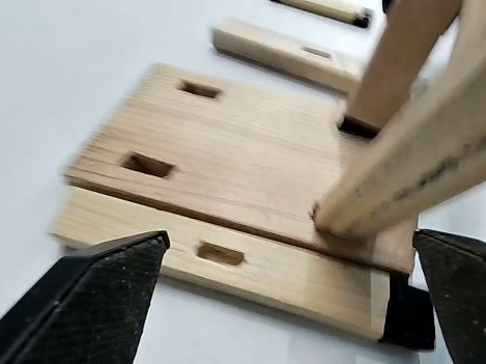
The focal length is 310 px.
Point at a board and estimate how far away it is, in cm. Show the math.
Pixel: (348, 297)
Edges: (240, 297), (258, 237)
Apparent size = sqrt((258 - 240)^2 + (297 - 237)^2) = 63 px
Actual size ≈ 3.5 cm
Distance from the camera = focal length * actual size / apparent size = 310 * 3.5 / 63 = 17.2 cm
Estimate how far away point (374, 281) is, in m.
0.183
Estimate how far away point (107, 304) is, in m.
0.069
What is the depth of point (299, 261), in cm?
18.2
